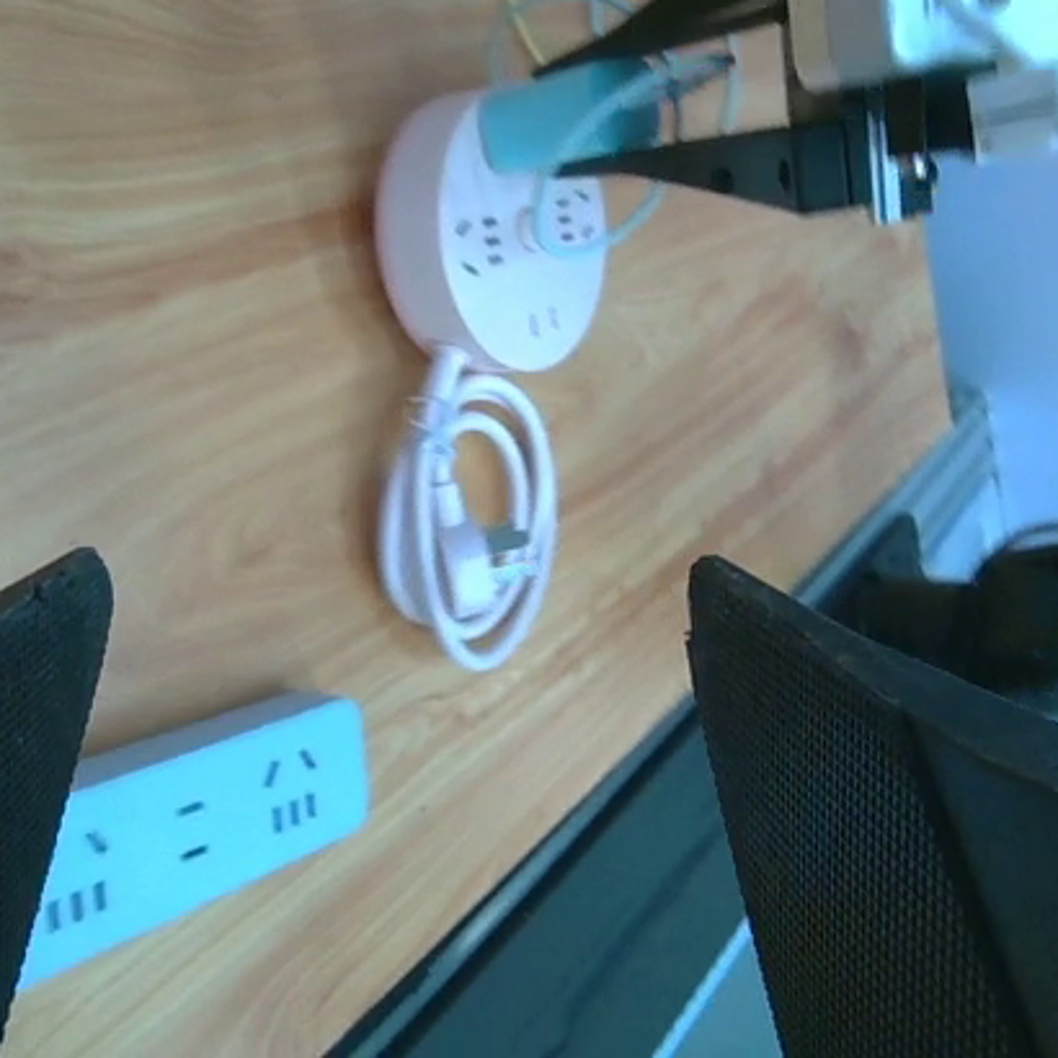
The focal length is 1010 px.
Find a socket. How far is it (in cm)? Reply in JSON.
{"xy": [181, 816], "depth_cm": 27.3}
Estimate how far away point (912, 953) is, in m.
0.084
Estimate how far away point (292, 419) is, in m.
0.337
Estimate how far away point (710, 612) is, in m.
0.137
